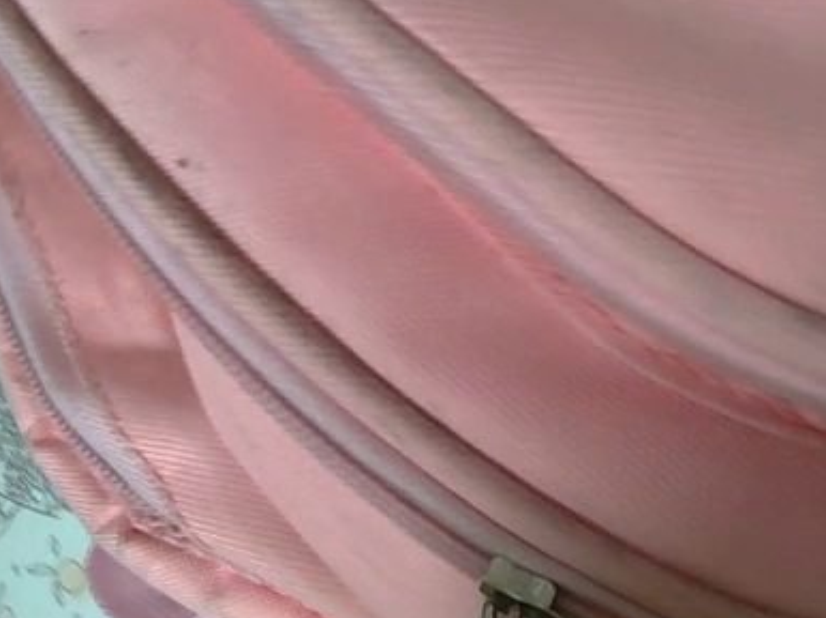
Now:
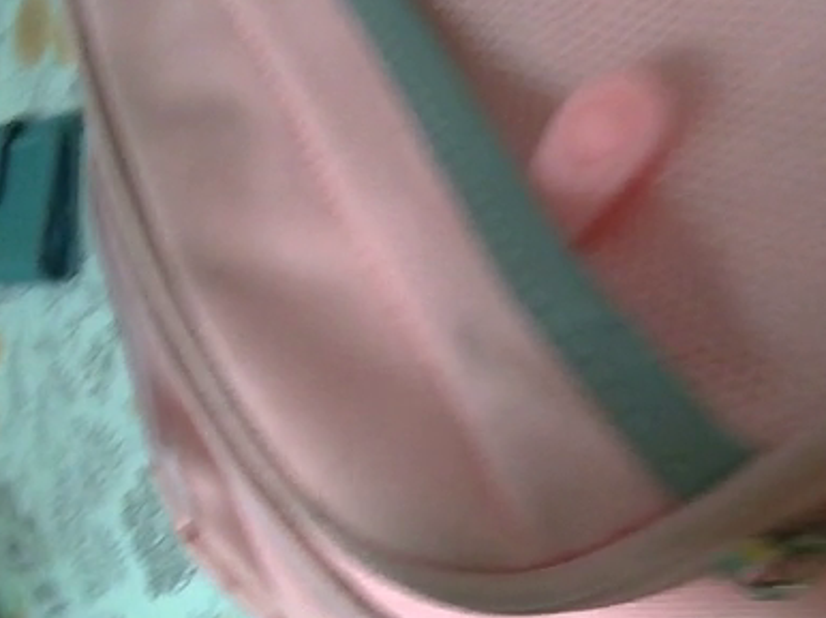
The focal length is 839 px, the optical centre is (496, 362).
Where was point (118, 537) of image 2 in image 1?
out of view
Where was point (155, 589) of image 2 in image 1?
out of view
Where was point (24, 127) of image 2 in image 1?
out of view
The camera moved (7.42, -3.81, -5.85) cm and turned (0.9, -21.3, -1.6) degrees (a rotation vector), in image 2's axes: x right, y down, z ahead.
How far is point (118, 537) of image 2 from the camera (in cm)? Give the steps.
Same point in image 1: out of view, so can't triangulate
Depth by eye ≈ 35.1 cm
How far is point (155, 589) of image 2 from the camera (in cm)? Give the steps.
Same point in image 1: out of view, so can't triangulate
Depth by eye ≈ 33.3 cm
